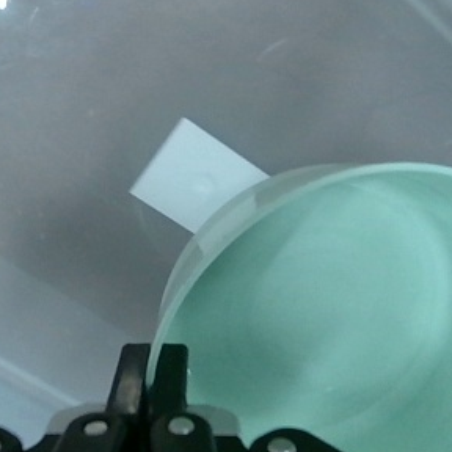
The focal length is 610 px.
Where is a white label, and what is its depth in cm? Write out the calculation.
Position in the image: (196, 176)
Edges: (172, 220), (225, 146)
Apparent size = √((225 - 172)² + (220 - 146)²) = 91 px
True size ≈ 3.4 cm
Distance = focal length · true size / apparent size = 610 · 3.4 / 91 = 22.8 cm
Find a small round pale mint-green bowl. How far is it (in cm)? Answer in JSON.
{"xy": [391, 349], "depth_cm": 20.6}
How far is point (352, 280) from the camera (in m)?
0.204
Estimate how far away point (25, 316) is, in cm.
23.3
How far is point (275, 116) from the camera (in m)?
0.223
